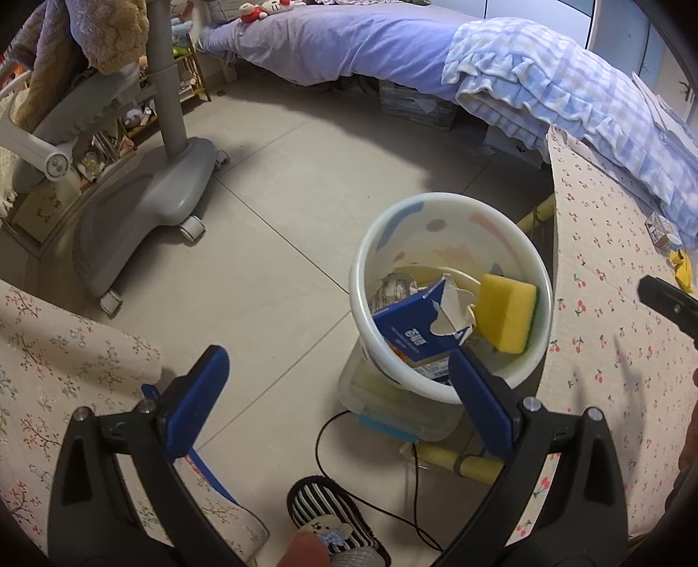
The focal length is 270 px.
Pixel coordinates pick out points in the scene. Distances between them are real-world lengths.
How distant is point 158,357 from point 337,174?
609 millimetres

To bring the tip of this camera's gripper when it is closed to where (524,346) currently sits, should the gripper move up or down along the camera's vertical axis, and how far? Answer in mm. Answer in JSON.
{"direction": "down", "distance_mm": 26}

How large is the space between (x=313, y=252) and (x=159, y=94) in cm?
59.7

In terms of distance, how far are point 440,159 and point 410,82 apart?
261mm

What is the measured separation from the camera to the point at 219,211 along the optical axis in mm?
664

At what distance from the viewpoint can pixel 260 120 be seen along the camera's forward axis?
89.4 cm

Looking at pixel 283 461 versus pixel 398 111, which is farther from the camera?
pixel 398 111

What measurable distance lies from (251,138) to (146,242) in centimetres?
49.7

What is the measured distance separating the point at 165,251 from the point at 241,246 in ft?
0.783

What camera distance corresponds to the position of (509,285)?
18.5 cm

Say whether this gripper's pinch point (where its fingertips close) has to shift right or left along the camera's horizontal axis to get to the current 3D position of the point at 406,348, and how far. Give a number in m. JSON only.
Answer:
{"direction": "right", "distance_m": 0.061}

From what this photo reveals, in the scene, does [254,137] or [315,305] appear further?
[254,137]

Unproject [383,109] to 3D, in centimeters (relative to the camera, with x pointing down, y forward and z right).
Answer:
(-59.4, 82.6, 16.3)

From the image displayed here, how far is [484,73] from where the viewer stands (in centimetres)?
33.4

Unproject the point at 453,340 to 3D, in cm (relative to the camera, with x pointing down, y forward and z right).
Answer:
(5.9, 21.8, 10.2)

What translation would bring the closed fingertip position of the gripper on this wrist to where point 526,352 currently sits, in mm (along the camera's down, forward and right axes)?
(30, 46, 156)

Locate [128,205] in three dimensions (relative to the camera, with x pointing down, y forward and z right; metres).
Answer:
(-0.195, 0.571, -0.592)

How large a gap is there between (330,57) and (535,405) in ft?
2.999

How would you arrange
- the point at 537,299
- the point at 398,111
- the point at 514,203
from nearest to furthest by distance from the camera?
the point at 537,299, the point at 514,203, the point at 398,111

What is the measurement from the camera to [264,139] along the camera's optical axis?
816 mm

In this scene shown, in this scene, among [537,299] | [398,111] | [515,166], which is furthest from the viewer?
[398,111]

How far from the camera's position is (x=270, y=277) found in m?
0.557

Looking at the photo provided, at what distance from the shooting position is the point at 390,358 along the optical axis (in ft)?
0.556

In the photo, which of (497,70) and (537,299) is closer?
(537,299)

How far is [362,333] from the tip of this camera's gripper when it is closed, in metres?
0.053

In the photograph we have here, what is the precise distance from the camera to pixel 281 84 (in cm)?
107.3

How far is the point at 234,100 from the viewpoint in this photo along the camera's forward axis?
1.037m
